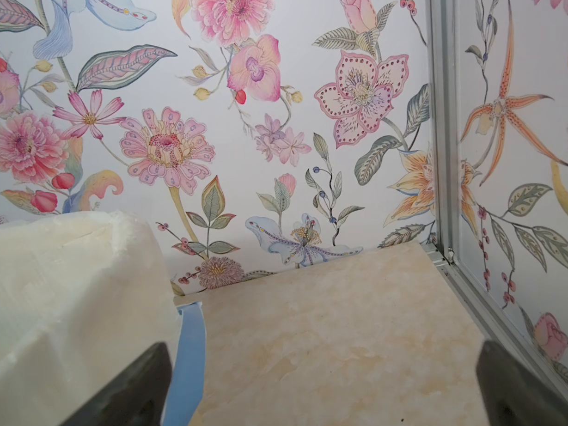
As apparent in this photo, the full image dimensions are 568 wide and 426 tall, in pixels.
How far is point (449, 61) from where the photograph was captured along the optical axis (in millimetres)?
469

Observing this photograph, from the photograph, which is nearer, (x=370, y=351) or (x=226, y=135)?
(x=370, y=351)

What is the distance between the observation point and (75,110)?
545 millimetres

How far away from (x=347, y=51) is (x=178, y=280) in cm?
52.2

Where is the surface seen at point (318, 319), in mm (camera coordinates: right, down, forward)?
(61, 165, 532)

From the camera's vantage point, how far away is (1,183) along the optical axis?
599mm

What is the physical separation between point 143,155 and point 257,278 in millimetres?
308

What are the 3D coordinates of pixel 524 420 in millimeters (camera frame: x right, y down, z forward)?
(60, 48, 73)

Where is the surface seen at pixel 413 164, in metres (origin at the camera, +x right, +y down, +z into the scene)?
(0.253, -0.089, 0.569)

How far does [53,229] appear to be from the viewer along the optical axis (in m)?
0.295

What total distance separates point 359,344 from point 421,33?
481 millimetres

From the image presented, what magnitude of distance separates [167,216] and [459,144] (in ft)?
1.809

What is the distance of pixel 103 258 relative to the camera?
0.949 ft

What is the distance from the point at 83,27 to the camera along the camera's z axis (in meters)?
0.495

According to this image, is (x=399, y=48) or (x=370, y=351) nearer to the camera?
(x=370, y=351)

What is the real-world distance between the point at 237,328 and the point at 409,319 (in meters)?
0.290

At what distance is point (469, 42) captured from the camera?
0.422 meters

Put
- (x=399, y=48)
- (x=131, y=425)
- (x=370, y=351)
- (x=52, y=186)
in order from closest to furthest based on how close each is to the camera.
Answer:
1. (x=131, y=425)
2. (x=370, y=351)
3. (x=399, y=48)
4. (x=52, y=186)

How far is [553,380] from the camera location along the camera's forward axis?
1.247 ft

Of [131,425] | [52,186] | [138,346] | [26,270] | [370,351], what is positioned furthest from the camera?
[52,186]

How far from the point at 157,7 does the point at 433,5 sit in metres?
0.429

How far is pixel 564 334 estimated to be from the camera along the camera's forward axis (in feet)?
1.185

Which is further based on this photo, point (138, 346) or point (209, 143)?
point (209, 143)
